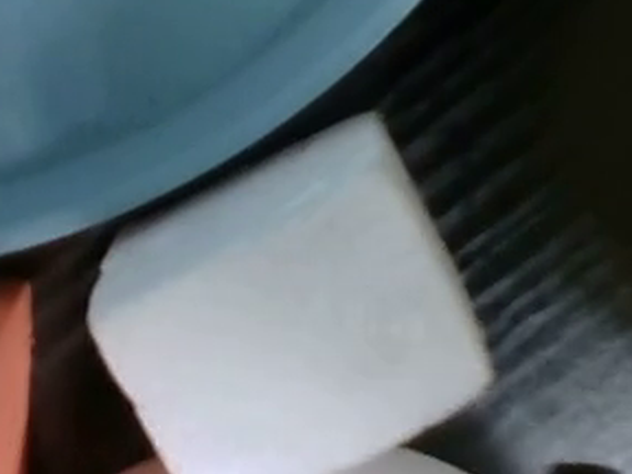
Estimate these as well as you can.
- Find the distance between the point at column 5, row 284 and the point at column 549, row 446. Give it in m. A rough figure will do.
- I get 0.07 m.
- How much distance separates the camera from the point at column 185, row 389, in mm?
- Roughly 134 mm.
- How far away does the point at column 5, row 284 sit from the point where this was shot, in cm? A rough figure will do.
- That's 16 cm.
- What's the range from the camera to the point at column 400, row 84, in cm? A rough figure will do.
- 16 cm, roughly.
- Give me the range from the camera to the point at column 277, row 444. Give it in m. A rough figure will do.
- Somewhere near 0.14 m.
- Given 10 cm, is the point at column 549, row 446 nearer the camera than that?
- Nope
